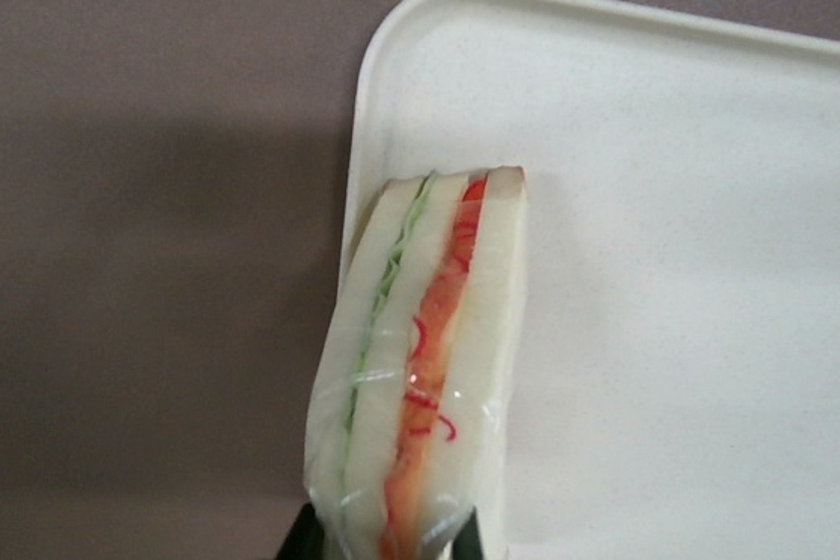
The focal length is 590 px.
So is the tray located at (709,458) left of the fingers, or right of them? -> Right.
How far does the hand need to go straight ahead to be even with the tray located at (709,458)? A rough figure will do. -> Around 76 mm.
